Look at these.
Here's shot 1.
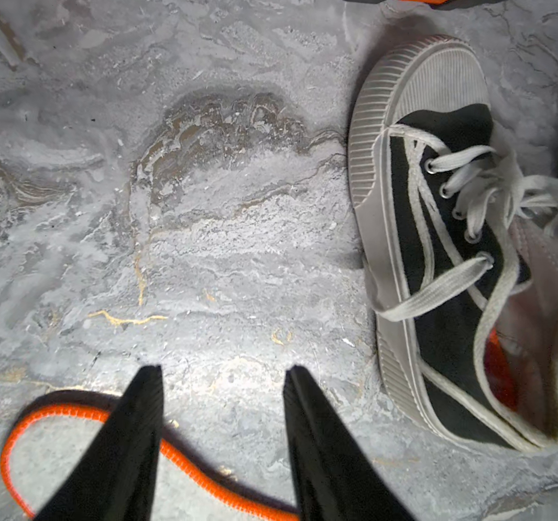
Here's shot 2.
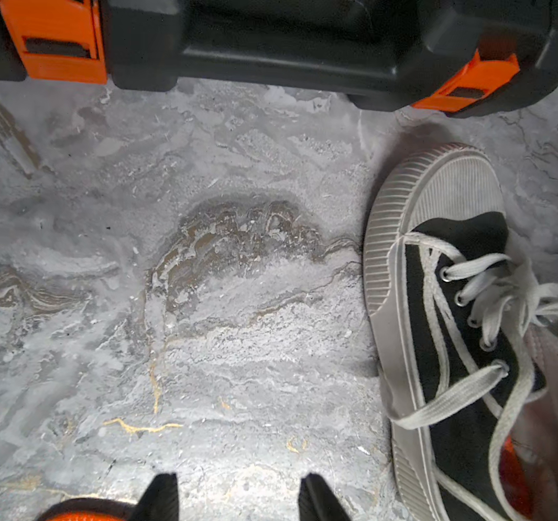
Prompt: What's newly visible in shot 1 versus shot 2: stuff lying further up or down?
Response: down

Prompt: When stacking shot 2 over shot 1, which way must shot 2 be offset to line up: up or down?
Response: up

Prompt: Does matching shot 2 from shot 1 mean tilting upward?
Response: yes

